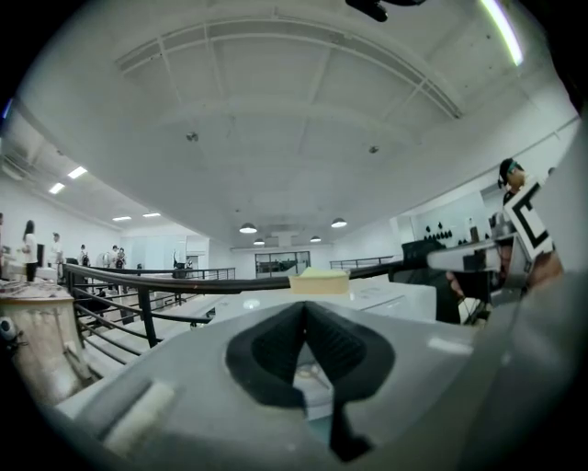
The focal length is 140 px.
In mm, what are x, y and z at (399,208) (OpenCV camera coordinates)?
(2603, -647, 3187)

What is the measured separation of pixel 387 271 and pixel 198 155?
12.247 ft

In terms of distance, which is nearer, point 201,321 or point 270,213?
point 201,321

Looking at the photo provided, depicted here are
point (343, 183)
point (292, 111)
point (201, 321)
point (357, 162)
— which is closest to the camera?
point (201, 321)

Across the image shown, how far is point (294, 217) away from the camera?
19.373ft

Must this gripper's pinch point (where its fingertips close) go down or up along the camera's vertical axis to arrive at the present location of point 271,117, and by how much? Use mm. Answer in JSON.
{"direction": "up", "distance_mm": 2095}

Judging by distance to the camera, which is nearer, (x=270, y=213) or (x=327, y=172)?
(x=327, y=172)

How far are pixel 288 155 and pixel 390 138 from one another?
2.397m

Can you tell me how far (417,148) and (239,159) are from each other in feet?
13.885

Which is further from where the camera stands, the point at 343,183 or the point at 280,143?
the point at 343,183

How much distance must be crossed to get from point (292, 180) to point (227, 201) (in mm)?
2313

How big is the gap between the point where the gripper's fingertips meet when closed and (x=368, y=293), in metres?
0.252

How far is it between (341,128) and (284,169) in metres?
1.690

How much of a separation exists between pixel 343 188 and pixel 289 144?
2.362 m

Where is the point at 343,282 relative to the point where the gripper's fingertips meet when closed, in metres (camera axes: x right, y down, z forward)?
(0.100, 0.073, 0.222)

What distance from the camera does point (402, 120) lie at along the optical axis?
1.961 meters

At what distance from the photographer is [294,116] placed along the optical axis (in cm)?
204.6

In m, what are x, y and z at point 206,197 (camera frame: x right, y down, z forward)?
(-2.791, -1.060, 3.613)

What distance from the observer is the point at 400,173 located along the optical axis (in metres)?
2.974

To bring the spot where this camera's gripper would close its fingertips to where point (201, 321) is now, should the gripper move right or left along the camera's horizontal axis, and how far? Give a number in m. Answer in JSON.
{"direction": "left", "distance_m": 0.547}

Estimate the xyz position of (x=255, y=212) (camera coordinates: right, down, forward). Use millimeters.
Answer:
(-1683, -796, 5113)

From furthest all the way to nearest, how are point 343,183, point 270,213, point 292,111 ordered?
point 270,213, point 343,183, point 292,111

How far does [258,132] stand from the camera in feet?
7.519

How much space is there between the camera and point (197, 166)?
2.657 m

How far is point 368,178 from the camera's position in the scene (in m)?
3.906

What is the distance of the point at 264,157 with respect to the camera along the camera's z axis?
2.942 meters

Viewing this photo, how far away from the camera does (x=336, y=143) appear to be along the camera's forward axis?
270.6 centimetres
